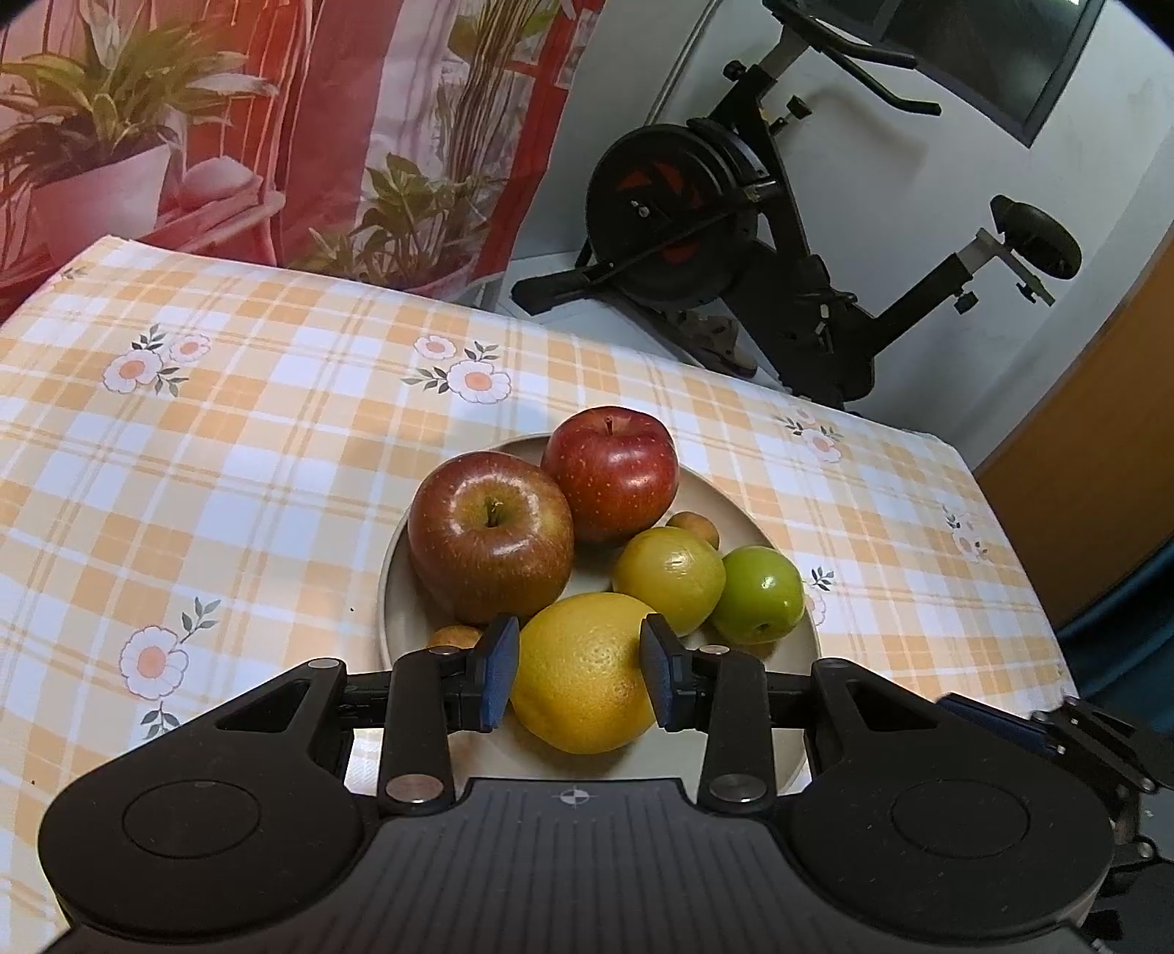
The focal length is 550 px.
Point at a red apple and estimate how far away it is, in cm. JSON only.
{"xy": [613, 465], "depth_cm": 22.2}
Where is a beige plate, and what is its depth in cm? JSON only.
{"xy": [507, 753], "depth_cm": 18.7}
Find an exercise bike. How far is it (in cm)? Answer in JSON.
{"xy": [679, 200], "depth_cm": 112.3}
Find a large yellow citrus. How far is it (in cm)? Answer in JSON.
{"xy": [580, 697], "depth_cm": 16.6}
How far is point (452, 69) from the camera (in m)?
0.523
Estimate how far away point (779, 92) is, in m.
0.908
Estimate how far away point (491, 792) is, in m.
0.060
